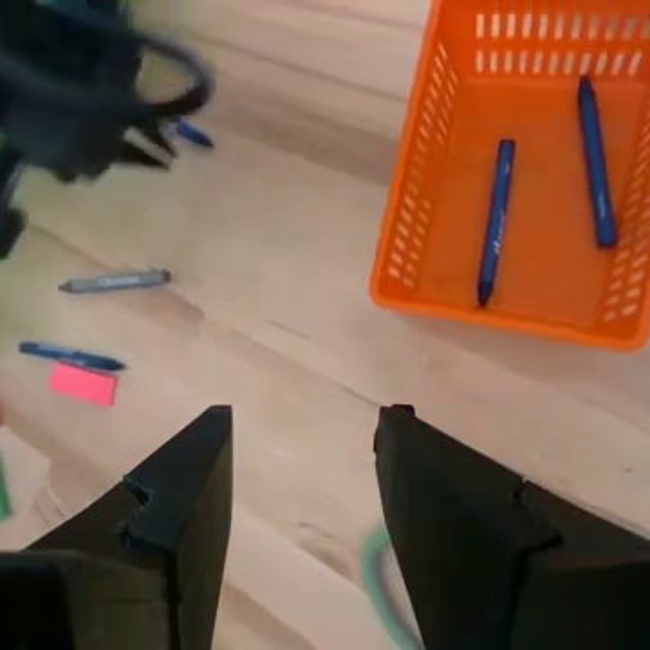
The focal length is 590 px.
I want to know how far the blue pen seen at (587, 98) is from the camera. (Unit: cm) Answer in JSON.
=> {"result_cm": 28.9}
I want to know how far the orange bin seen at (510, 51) is from the camera. (Unit: cm) Answer in JSON.
=> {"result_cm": 29.2}
In which direction and by how much should the end effector translate sideways to align with the blue pen seen at (587, 98)? (Unit: cm) Answer in JSON. Use signs: + is right.
=> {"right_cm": 15.4}
which direction should the robot hand go, and how much, to face the orange bin straight on
(Unit: cm) Answer in JSON. Use signs: + is right and down.
=> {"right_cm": 11.7, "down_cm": -8.4}
